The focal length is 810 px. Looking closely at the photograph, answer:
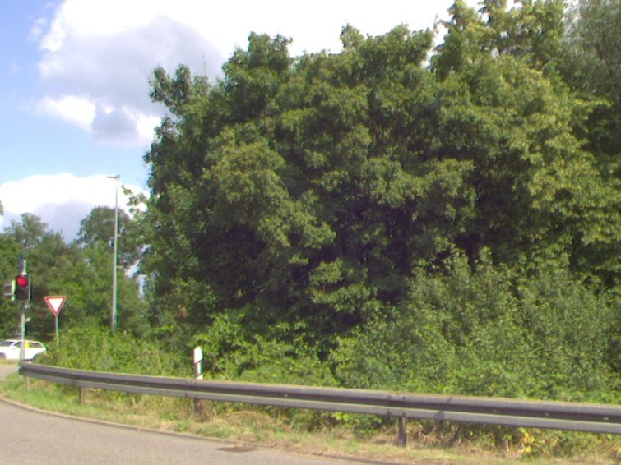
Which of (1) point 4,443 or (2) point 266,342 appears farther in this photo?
(2) point 266,342

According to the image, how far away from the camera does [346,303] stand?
21.7 meters

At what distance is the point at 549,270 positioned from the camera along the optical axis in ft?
77.3

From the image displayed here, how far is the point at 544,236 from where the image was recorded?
78.4 feet

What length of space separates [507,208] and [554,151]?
2.09 meters

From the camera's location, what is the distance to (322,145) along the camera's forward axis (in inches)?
929

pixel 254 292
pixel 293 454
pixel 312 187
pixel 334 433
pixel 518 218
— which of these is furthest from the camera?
pixel 254 292

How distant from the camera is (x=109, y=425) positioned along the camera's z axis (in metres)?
13.2

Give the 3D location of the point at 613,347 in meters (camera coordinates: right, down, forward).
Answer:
(7.94, 2.87, 20.56)

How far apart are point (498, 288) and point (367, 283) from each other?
5.70 m

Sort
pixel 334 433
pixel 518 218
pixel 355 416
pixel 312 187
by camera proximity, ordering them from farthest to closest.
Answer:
pixel 312 187
pixel 518 218
pixel 355 416
pixel 334 433

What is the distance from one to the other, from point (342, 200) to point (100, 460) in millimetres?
16035

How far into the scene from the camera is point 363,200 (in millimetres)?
24850

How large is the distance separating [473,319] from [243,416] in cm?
653

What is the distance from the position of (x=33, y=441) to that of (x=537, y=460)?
656 cm

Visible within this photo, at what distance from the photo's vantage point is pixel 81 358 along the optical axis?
58.9 ft

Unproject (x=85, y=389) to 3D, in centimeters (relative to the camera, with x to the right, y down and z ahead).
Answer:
(-435, 293, 1577)

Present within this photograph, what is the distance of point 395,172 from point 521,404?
1251 cm

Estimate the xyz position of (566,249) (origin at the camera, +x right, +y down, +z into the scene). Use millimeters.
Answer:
(7824, 492, 24316)

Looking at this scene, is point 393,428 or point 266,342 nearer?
point 393,428

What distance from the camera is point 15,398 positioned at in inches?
692

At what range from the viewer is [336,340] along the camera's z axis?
2176 cm

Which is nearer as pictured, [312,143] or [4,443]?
[4,443]
